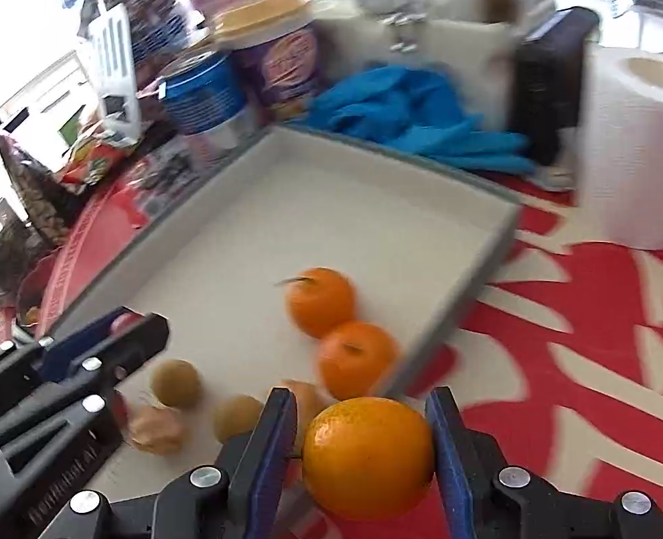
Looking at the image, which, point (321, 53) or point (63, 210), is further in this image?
point (63, 210)

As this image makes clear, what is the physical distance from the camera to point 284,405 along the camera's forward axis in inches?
4.18

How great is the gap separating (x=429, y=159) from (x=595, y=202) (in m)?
0.11

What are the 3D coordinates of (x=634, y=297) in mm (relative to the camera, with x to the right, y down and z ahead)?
(161, 13, 178)

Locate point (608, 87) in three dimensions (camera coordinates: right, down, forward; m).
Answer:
(0.133, -0.092, 0.155)

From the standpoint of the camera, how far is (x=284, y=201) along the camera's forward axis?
297 millimetres

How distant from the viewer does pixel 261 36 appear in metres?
0.26

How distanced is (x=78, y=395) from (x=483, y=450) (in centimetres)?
12.9

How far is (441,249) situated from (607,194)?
0.10 meters

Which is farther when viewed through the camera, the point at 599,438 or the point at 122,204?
the point at 122,204

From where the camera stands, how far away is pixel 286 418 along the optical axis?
104 millimetres

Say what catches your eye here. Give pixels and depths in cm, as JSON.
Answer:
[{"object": "glossy mandarin", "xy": [368, 457], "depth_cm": 9.1}, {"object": "red tablecloth", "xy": [657, 437], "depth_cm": 13.1}]

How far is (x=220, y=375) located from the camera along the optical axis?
0.21 m

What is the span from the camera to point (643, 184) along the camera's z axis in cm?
16.8

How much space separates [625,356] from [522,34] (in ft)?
0.68

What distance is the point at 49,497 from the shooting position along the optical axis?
0.08 meters

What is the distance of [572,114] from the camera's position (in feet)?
0.70

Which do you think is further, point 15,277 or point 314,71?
point 15,277
